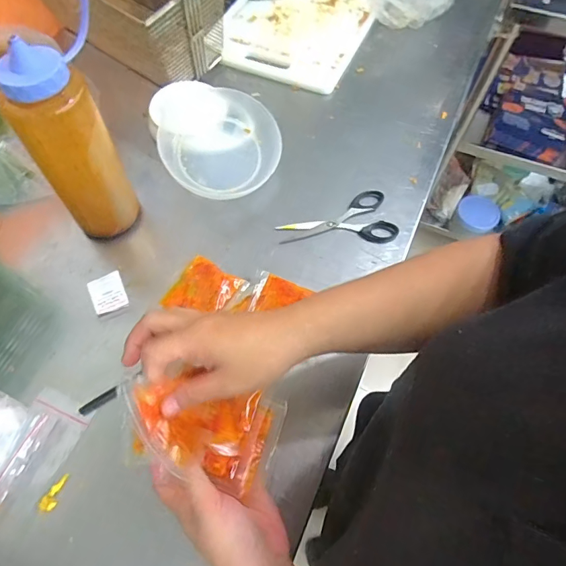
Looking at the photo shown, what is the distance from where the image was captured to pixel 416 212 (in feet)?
1.88

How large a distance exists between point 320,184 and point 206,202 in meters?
0.16

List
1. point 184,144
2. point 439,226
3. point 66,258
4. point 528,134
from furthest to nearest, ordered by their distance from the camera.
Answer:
point 439,226
point 528,134
point 184,144
point 66,258

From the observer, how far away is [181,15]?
22.01 inches

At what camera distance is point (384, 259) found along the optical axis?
543 mm

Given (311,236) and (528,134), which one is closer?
(311,236)

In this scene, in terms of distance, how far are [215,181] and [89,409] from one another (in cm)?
32.5

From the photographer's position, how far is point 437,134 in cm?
65.0

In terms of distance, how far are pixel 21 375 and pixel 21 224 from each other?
222mm

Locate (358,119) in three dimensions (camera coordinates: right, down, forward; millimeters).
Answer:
(116, -253, 655)

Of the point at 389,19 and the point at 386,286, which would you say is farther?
the point at 389,19

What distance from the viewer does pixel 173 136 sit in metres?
0.59

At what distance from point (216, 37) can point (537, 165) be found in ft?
2.87

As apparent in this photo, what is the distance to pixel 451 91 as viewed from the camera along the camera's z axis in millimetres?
695

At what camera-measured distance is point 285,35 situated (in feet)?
2.39

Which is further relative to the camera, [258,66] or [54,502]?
[258,66]

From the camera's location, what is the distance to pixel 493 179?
1.36 meters

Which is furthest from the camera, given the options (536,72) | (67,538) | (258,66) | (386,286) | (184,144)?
(536,72)

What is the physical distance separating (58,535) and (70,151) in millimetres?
369

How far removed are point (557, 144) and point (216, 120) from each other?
2.936 feet

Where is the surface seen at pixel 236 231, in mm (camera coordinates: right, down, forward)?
(-60, -68, 550)

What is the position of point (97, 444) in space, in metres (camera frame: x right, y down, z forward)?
(-0.191, 0.165, 0.432)

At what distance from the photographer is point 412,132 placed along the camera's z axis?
2.124 feet
